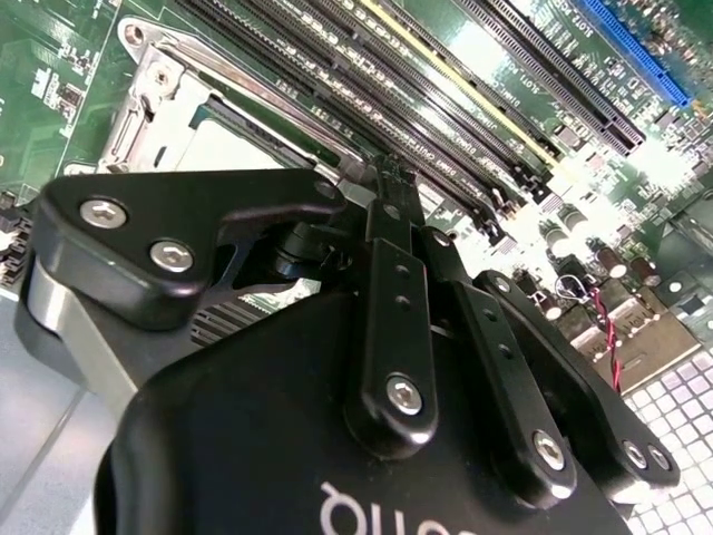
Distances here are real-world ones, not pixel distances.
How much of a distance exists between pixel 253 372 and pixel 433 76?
11.2 cm

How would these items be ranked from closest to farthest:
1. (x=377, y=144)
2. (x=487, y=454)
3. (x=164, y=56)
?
(x=487, y=454)
(x=164, y=56)
(x=377, y=144)

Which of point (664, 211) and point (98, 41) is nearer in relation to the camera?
point (98, 41)

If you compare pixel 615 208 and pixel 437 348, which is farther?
pixel 615 208

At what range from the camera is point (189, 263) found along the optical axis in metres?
0.076

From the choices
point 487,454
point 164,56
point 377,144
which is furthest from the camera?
point 377,144

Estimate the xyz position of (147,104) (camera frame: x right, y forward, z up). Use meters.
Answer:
(-0.067, 0.141, 0.052)

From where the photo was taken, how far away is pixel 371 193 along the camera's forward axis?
14.7cm

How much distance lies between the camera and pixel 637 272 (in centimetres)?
17.8

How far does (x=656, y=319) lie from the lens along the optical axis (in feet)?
0.575

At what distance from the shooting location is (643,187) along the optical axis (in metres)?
0.163

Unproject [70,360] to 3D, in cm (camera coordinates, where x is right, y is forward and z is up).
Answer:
(-5.3, 8.2, -1.8)

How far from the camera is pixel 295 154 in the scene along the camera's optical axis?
152 mm

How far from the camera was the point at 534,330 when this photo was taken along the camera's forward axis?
0.374ft

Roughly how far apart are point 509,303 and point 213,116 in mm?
108

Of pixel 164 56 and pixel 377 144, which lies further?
pixel 377 144

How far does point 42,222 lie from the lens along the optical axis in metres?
0.070

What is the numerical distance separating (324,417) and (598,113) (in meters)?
0.131

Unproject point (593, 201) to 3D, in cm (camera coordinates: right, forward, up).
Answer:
(9.0, 16.5, 2.4)

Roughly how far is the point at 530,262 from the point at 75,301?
16.2 centimetres

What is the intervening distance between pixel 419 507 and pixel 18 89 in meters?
0.171

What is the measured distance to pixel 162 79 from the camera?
0.136 meters

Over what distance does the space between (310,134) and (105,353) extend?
0.103 meters
